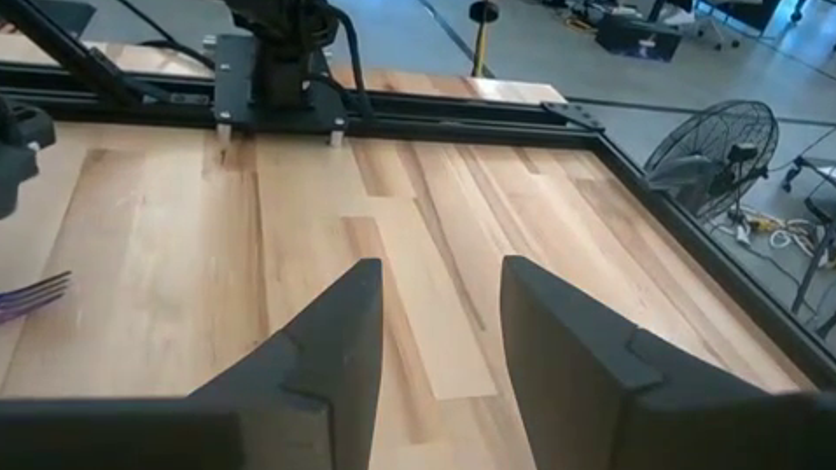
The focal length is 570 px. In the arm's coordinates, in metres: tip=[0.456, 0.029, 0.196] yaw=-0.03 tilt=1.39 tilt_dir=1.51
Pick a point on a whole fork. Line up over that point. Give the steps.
Whole fork: pixel (4, 299)
Going straight down, the gripper lands: below the image
Offset right in the image ≈ -0.206 m
Offset up in the image ≈ 0.163 m
Image right, in the arm's axes = (cos(yaw), sin(yaw)) = (cos(-0.03), sin(-0.03)) = (1.000, -0.030)
Image up, in the arm's axes = (-sin(yaw), cos(yaw)) = (0.030, 1.000)
Move = offset right × image right + offset up × image up = -0.206 × (1.000, -0.030) + 0.163 × (0.030, 1.000) = (-0.201, 0.169) m
Target = tip + move = (0.456, 0.029) + (-0.201, 0.169) = (0.255, 0.198) m
Distance to move = √((-0.201)² + 0.169²) = 0.263 m
Lined up before the move (within 0.02 m)? 0.263 ≥ 0.02, so no
